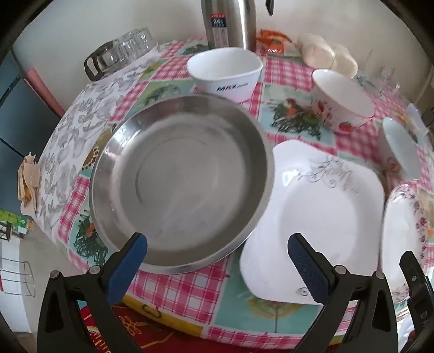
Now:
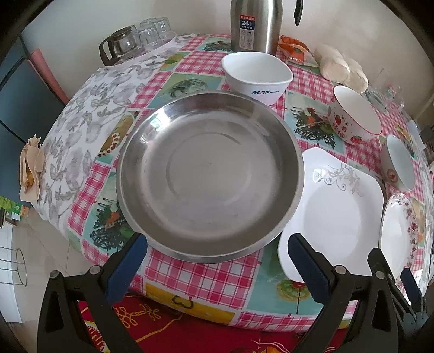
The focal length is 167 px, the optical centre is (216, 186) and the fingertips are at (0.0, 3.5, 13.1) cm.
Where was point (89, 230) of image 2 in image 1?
[73, 240]
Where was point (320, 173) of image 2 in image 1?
[301, 170]
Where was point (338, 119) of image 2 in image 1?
[321, 105]
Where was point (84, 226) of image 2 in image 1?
[69, 236]
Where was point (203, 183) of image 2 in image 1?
[169, 191]
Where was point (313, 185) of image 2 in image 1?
[293, 183]
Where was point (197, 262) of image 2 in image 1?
[161, 273]
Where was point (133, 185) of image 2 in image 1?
[105, 198]
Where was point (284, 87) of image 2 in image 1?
[254, 79]
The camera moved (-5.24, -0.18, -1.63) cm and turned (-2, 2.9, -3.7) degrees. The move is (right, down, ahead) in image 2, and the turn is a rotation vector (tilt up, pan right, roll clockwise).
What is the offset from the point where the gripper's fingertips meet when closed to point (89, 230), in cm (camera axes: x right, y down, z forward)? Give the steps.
Match in image 1: (73, 240)
Lens distortion: too large to triangulate
Depth by eye ≈ 18.7 cm
Right of the camera ≈ -18.7 cm
Down from the camera ≈ 6.5 cm
From the fingertips = (right, down, depth) - fingertips = (-18.7, 6.5, 18.7) - (0.0, 3.5, 13.1) = (-18.7, 3.0, 5.6) cm
Is that point where the fingertips would close? no
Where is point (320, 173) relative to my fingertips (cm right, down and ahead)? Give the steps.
Match in image 1: (301, 170)
Lens distortion: too large to triangulate
Depth by eye ≈ 19.2 cm
Right of the camera ≈ 14.0 cm
Down from the camera ≈ -1.7 cm
From the fingertips = (right, down, depth) - fingertips = (14.0, -1.7, 19.2) - (0.0, 3.5, 13.1) = (14.0, -5.2, 6.1) cm
Is that point where the fingertips would close? no
